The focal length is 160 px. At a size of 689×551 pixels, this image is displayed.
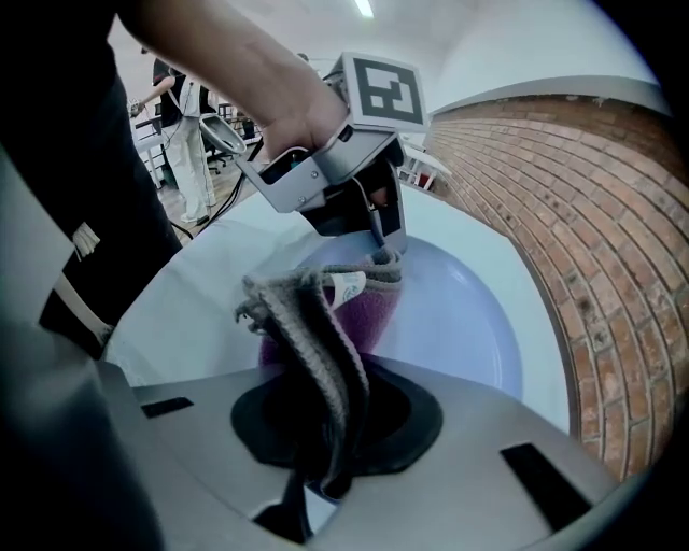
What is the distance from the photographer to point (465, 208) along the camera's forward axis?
867 millimetres

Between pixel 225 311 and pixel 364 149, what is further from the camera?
pixel 225 311

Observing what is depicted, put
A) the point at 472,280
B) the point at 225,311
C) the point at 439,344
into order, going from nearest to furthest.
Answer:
1. the point at 225,311
2. the point at 439,344
3. the point at 472,280

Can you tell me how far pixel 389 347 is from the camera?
0.134m

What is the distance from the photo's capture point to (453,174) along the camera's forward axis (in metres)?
1.120

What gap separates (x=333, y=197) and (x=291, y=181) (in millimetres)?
58

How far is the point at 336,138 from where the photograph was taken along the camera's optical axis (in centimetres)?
8.3

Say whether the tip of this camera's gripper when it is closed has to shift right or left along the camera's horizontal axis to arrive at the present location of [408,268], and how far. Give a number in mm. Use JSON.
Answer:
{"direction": "right", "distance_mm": 84}

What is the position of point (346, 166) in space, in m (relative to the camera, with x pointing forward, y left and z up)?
(0.094, -0.001, 0.070)

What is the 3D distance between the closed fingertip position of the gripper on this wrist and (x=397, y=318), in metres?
0.075

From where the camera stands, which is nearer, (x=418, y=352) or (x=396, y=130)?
(x=396, y=130)

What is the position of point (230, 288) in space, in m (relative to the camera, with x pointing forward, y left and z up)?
(0.129, 0.102, -0.014)

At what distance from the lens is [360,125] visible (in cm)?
8.0

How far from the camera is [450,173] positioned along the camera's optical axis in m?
0.998

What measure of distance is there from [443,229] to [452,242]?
3.9 centimetres

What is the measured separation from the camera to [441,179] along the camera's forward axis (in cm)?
134.4

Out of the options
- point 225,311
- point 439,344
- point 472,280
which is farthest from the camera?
point 472,280

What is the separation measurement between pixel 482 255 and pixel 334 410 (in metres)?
0.375

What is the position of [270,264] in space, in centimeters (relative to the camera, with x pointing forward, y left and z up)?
(15.5, 7.4, 0.9)

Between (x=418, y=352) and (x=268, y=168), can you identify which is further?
(x=418, y=352)

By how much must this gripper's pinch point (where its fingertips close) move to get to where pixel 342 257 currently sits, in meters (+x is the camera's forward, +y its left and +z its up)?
(0.047, -0.006, 0.068)

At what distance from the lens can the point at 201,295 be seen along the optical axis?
118mm

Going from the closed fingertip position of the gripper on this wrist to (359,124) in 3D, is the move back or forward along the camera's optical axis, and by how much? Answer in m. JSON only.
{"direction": "back", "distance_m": 0.026}

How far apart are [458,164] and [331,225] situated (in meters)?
1.598

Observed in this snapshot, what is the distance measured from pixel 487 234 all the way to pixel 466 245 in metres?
0.174

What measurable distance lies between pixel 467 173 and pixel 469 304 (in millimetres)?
1296

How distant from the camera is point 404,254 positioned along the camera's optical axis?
0.190m
